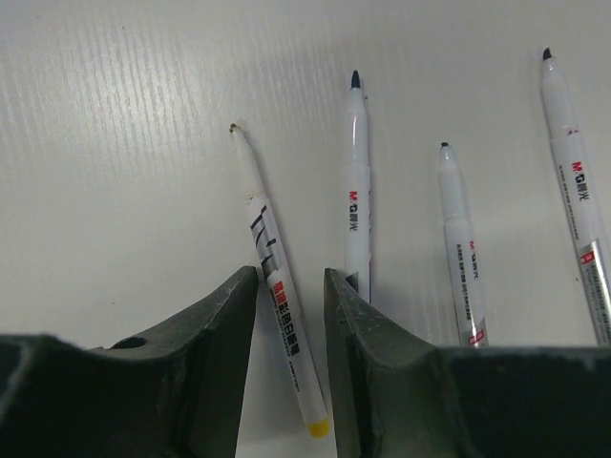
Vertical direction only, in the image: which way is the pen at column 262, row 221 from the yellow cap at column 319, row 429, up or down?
up

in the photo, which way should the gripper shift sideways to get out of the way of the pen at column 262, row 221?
right

